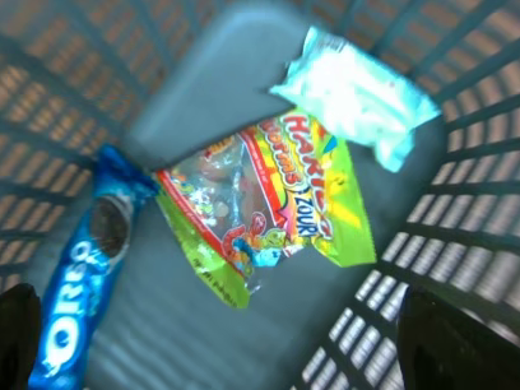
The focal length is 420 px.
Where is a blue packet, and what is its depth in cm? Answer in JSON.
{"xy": [77, 295], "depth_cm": 30.1}
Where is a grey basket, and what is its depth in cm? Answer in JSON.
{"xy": [14, 47], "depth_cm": 20.5}
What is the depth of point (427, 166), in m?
0.341
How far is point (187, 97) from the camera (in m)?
0.373
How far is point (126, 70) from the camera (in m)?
0.304
